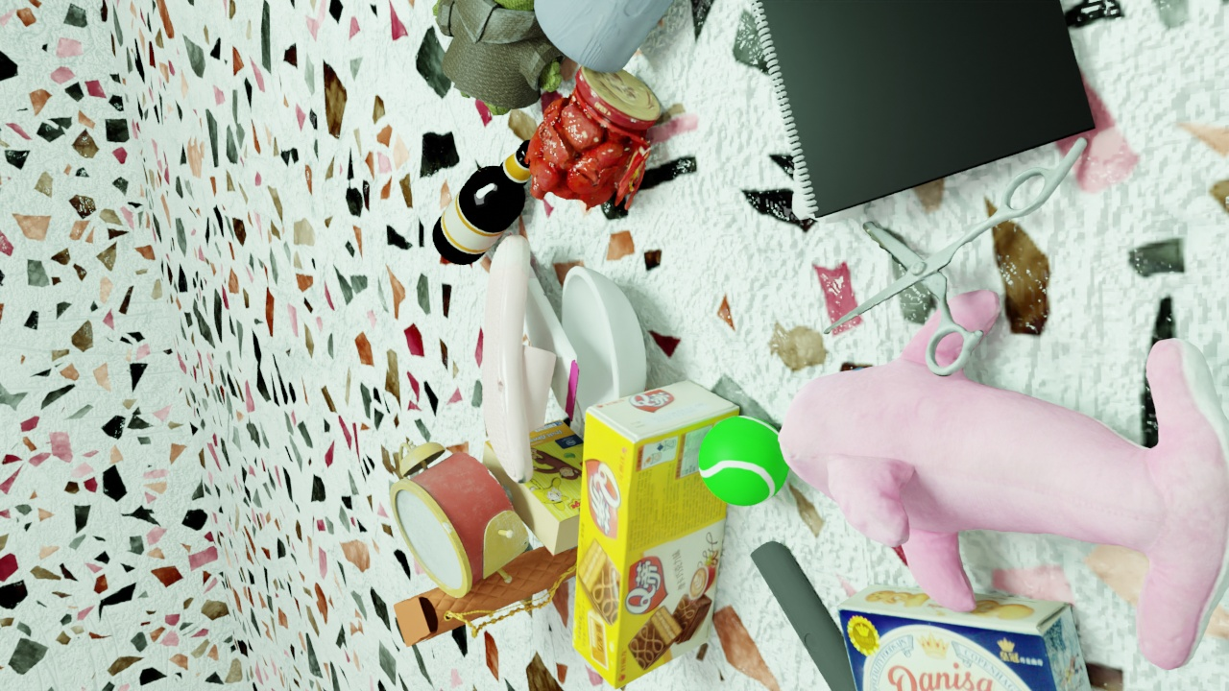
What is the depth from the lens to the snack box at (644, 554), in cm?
70.8
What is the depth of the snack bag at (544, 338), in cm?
82.7
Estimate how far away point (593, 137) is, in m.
0.644
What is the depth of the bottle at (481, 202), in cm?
84.9
